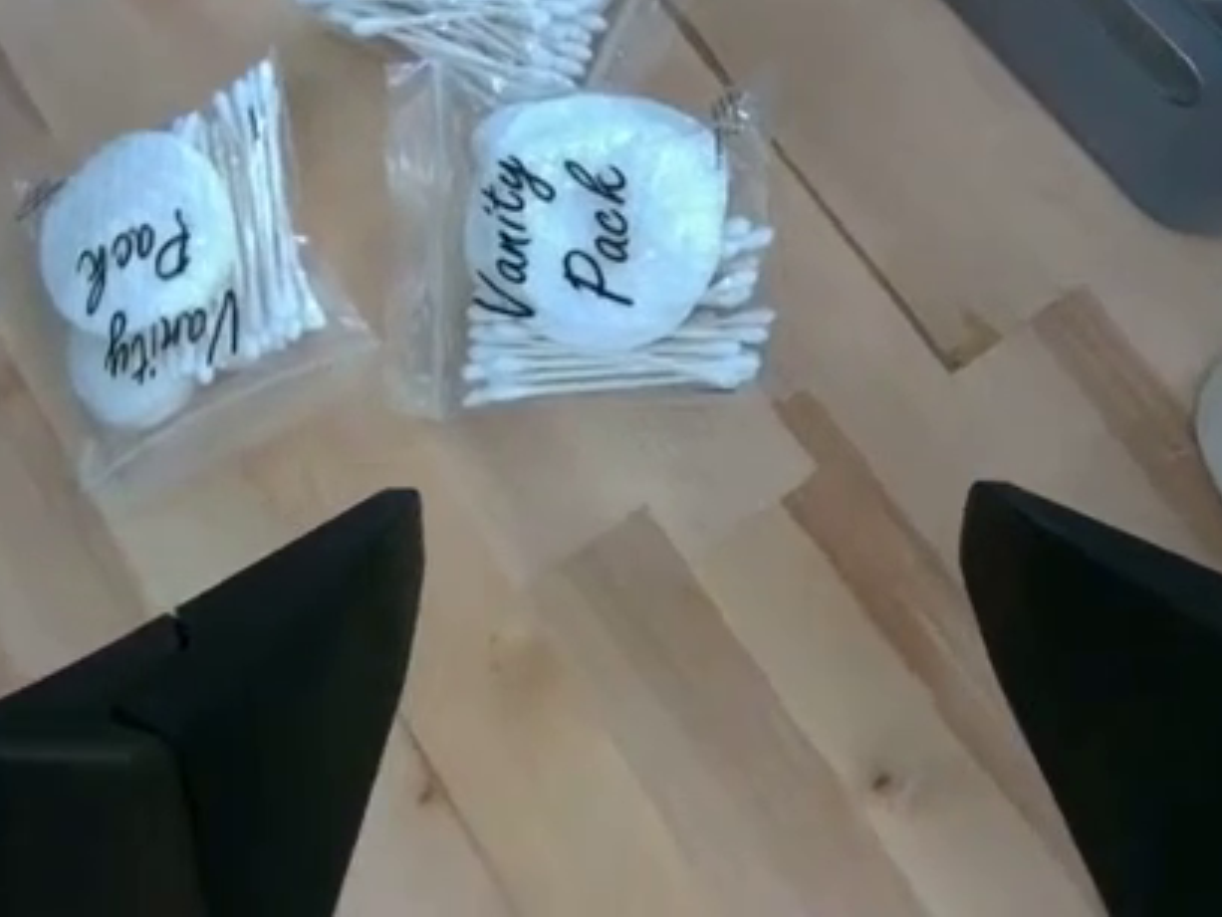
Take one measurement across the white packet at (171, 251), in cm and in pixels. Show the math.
Physical span ≈ 9.2 cm
Endpoints: (130, 135), (240, 447)
Span in pixels = sqrt((240 - 130)^2 + (447 - 135)^2) = 331 px
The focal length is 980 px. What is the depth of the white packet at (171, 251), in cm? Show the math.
Distance = focal length * physical span / span in pixels = 980 * 9.2 / 331 = 27.2 cm
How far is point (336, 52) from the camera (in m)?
0.297
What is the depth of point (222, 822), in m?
0.064
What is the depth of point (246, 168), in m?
0.270
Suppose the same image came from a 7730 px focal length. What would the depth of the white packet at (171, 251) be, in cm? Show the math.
Distance = focal length * physical span / span in pixels = 7730 * 9.2 / 331 = 214.9 cm
